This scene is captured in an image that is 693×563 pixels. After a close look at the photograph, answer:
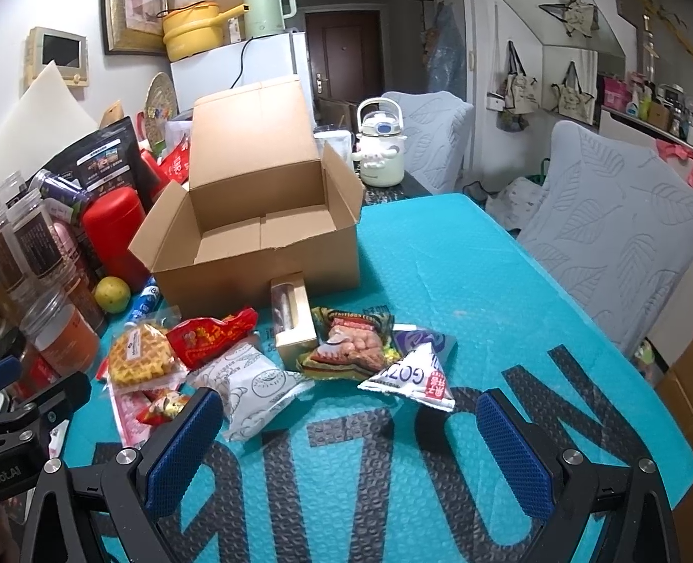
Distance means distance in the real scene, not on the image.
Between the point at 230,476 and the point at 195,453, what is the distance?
0.530 feet

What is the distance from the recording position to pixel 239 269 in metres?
0.310

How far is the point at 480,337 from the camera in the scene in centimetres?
29.4

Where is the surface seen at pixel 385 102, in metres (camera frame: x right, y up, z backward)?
(0.082, 0.384, -0.576)

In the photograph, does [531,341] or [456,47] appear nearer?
[531,341]

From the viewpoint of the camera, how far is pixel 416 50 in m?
2.477

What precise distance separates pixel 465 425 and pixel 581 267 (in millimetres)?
501

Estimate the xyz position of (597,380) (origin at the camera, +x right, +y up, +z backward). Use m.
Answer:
(0.248, -0.094, -0.217)

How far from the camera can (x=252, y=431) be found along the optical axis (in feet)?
0.703

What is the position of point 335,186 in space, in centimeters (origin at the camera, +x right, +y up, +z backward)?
(-1.6, 13.6, -42.5)

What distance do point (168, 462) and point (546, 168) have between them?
2256 mm

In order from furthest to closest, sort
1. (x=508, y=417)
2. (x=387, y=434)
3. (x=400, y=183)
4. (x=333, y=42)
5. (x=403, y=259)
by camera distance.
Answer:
(x=333, y=42)
(x=400, y=183)
(x=403, y=259)
(x=387, y=434)
(x=508, y=417)

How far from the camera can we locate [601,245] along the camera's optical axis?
45.9cm

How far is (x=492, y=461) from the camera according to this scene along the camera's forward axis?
192mm

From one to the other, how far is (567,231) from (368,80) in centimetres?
371.3

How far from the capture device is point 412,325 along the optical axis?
0.313 metres

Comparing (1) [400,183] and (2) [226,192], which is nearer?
(2) [226,192]

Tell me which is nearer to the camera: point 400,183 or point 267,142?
point 267,142

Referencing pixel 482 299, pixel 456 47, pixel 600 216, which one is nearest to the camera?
pixel 482 299

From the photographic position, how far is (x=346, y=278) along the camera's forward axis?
0.363 m

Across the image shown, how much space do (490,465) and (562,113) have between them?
252.1 cm

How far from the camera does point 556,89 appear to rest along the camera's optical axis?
1.561 metres

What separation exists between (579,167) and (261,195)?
667 mm
